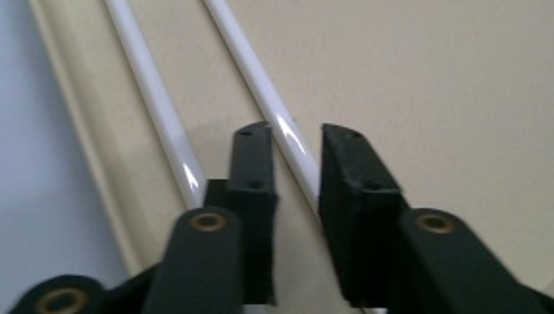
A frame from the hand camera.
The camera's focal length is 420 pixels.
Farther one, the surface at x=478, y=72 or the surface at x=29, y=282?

The surface at x=478, y=72.

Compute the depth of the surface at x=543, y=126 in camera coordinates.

169 millimetres.

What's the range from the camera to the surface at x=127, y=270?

102 millimetres.

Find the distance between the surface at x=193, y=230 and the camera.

67 millimetres.

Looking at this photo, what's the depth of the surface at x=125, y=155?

111 millimetres.

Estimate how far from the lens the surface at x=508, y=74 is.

174 millimetres.

